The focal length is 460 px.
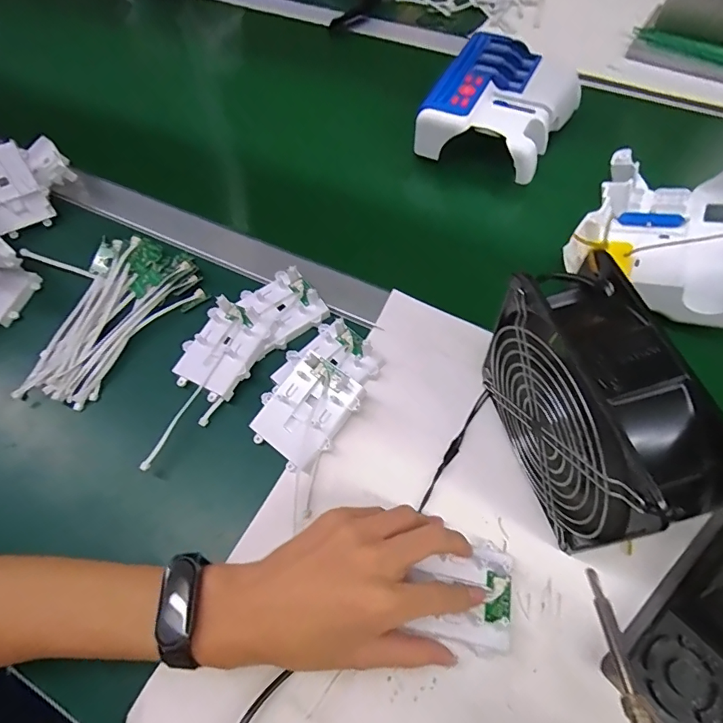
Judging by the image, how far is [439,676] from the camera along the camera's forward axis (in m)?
0.30

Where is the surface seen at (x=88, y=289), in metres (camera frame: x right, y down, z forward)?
(-0.265, -0.070, 0.449)

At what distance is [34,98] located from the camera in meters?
0.93

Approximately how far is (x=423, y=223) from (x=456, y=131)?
0.384 ft

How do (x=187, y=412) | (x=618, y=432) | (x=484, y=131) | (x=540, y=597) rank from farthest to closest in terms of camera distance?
1. (x=484, y=131)
2. (x=187, y=412)
3. (x=540, y=597)
4. (x=618, y=432)

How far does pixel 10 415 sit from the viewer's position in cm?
39.4

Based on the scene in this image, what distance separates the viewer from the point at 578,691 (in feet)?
0.95

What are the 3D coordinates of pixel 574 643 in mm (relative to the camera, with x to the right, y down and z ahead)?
(139, 185, 303)

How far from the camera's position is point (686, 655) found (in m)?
0.29

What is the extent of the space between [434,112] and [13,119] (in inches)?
37.68

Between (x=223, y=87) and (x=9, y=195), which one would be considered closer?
(x=9, y=195)

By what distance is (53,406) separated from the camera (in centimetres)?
40.0

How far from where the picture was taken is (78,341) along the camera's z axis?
42.1 centimetres

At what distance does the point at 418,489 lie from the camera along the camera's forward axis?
0.35 meters

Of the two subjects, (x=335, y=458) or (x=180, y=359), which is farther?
(x=180, y=359)

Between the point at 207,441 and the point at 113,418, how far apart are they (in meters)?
0.09

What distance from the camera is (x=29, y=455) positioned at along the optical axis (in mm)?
385

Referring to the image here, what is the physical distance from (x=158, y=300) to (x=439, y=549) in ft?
1.09

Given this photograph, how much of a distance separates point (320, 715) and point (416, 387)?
9.49 inches

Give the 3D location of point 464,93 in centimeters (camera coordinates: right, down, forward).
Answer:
(10.7, -27.7, 47.9)

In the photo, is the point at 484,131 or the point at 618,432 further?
the point at 484,131

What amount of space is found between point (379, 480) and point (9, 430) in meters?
0.31

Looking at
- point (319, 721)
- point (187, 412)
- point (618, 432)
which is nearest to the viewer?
point (618, 432)
